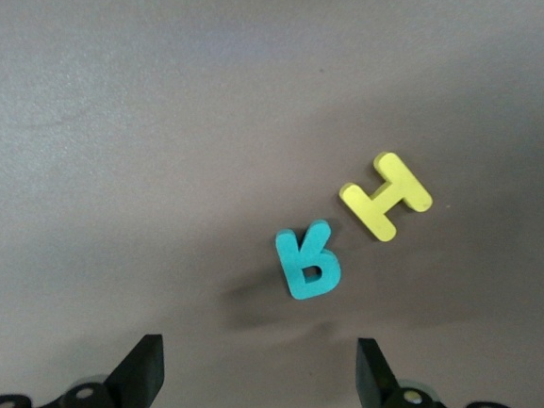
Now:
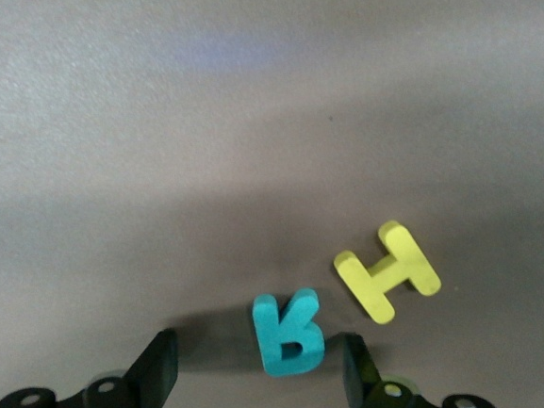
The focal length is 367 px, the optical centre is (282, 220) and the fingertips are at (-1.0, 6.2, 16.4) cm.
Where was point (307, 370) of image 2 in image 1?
[328, 290]
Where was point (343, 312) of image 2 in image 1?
[352, 236]
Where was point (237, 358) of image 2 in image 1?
[265, 286]
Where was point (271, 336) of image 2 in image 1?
[293, 263]
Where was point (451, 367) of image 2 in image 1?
[452, 276]
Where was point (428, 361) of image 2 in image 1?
[431, 272]
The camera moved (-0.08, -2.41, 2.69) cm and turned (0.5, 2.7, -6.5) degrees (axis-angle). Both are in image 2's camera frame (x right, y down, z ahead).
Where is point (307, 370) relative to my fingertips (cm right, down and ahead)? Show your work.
In image 1: (328, 290)
Lens distortion: small
Corrected for the turn = (328, 290) rotated by (-0.5, -2.7, 6.5) degrees = (302, 297)
Parallax in y = 297 - 370 = -73 px
Pixels from centre = 297 - 220 = 77 px
Depth = (focal length * move down - pixels from centre * move ahead) / parallax = (367 * (-2.41) - 77 * 2.69) / (-73) = (-884.47 - 207.13) / (-73) = -1091.6 / (-73) = 15.0 cm
Right of the camera = (x - centre x) * depth / focal length = (307 - 282) * 15.0 / 367 = 1.0 cm
Down from the camera = (y - centre y) * depth / focal length = (370 - 220) * 15.0 / 367 = 6.1 cm
Offset = (right, down, depth) - fingertips = (1.0, 6.1, 15.0) - (-1.0, 6.2, 16.4) = (2.0, -0.1, -1.4) cm
Would closing now pinch that exact spot? maybe
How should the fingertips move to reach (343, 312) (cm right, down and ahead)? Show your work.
In image 1: (352, 236)
Lens distortion: small
Corrected for the turn = (352, 236) rotated by (-0.5, -2.7, 6.5) degrees = (332, 246)
Parallax in y = 246 - 312 = -66 px
Pixels from centre = 246 - 220 = 26 px
Depth = (focal length * move down - pixels from centre * move ahead) / parallax = (367 * (-2.41) - 26 * 2.69) / (-66) = (-884.47 - 69.94) / (-66) = -954.41 / (-66) = 14.5 cm
Right of the camera = (x - centre x) * depth / focal length = (343 - 282) * 14.5 / 367 = 2.4 cm
Down from the camera = (y - centre y) * depth / focal length = (312 - 220) * 14.5 / 367 = 3.6 cm
Offset = (right, down, depth) - fingertips = (2.4, 3.6, 14.5) - (-1.0, 6.2, 16.4) = (3.4, -2.6, -1.9) cm
Would closing now pinch that exact spot? no
